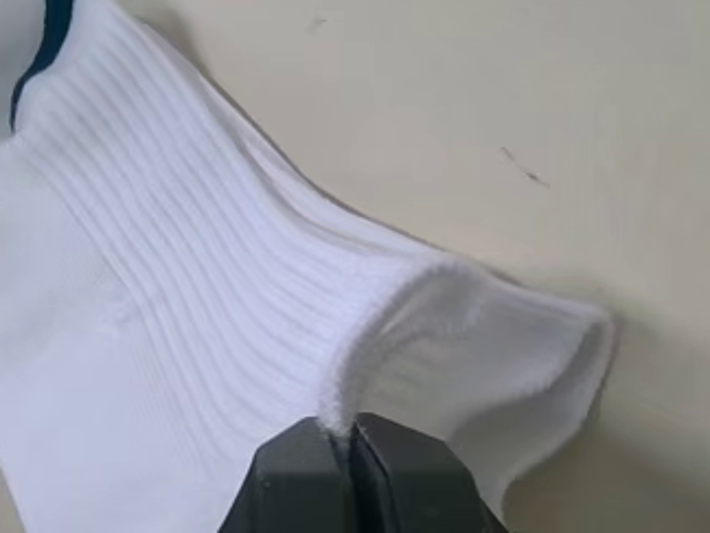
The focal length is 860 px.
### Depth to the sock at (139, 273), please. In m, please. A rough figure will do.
I'd say 0.18 meters.

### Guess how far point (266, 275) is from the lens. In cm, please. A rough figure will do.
I'd estimate 15 centimeters.

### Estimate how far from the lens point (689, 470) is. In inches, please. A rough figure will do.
4 inches, roughly.

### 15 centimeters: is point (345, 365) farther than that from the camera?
no

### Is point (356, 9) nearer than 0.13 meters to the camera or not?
no

